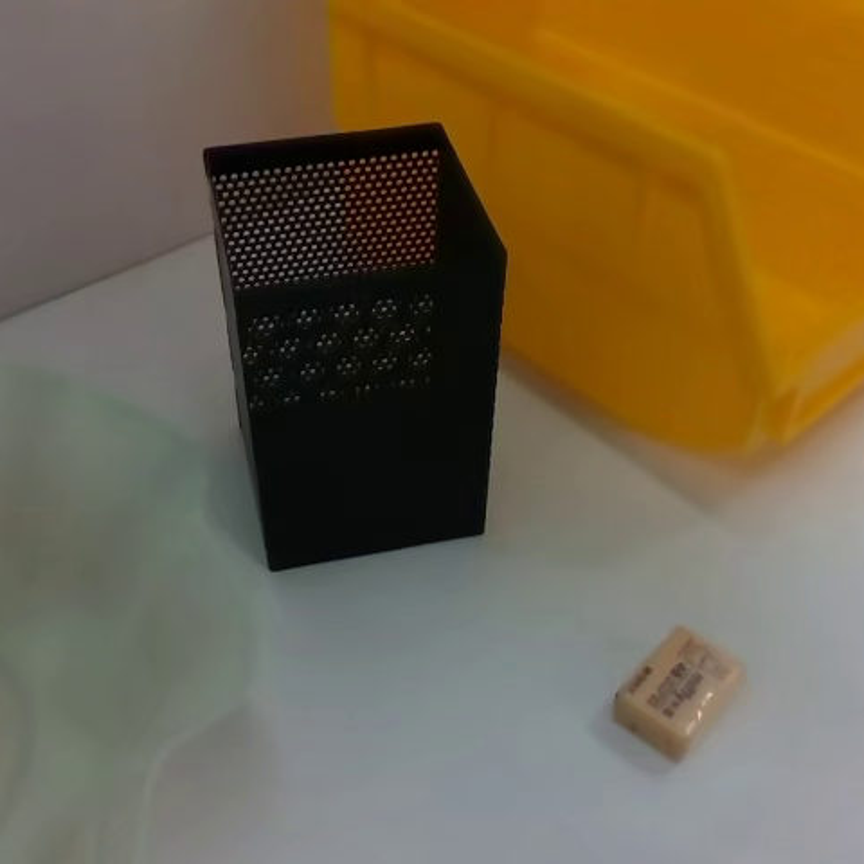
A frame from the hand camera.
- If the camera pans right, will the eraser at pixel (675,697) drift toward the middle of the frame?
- Yes
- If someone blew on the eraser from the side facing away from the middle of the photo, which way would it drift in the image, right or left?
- Left
